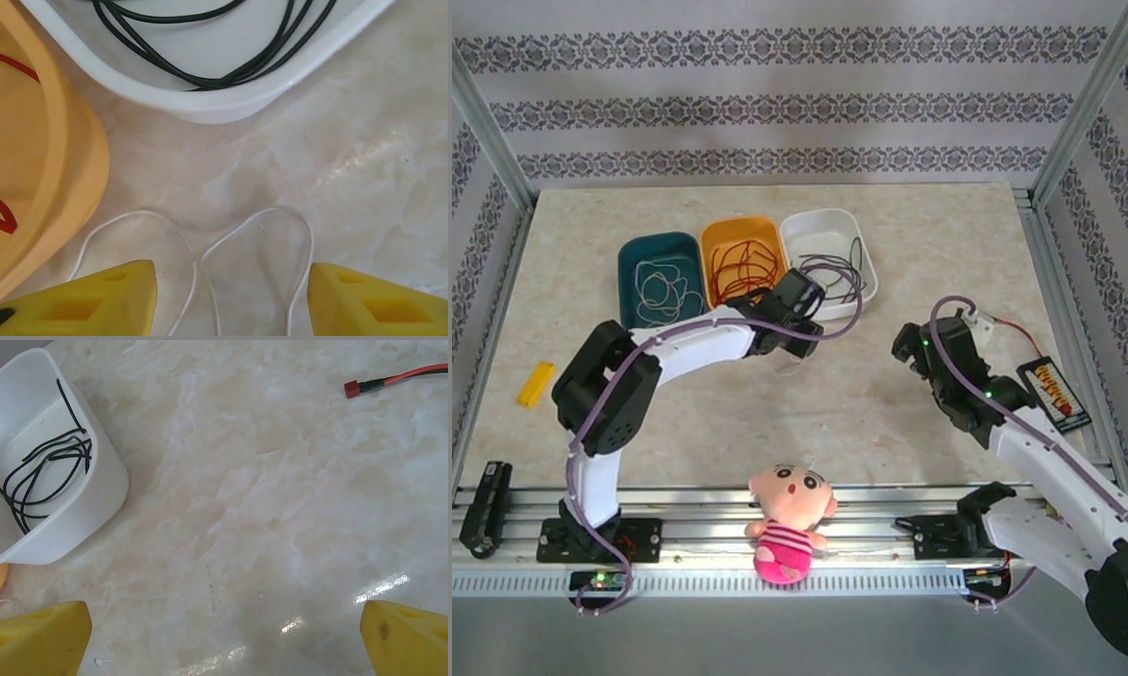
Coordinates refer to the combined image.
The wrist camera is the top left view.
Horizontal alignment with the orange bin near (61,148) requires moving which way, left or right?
Left

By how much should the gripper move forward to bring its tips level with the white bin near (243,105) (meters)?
0.020 m

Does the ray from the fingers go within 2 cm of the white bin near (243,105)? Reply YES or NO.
NO

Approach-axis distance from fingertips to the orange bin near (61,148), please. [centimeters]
1.3 cm

